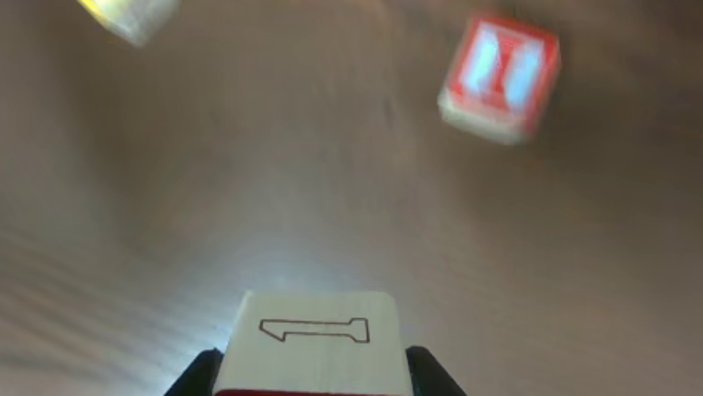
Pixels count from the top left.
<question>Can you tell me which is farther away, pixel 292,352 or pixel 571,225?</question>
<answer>Pixel 571,225.</answer>
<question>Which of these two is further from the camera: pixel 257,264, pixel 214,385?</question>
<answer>Pixel 257,264.</answer>
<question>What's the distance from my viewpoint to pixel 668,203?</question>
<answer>About 20.6 cm.</answer>
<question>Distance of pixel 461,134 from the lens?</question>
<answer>About 21.0 cm.</answer>
